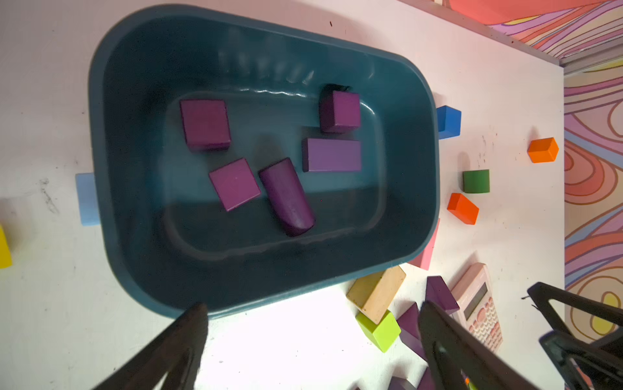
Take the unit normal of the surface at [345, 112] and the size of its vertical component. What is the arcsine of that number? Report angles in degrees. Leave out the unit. 86
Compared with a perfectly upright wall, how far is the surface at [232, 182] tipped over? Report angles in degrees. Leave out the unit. 89
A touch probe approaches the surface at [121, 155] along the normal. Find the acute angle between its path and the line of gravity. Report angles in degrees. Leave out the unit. 85
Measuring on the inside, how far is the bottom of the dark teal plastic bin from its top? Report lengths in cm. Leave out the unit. 6.3
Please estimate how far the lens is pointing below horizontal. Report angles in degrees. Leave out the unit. 66
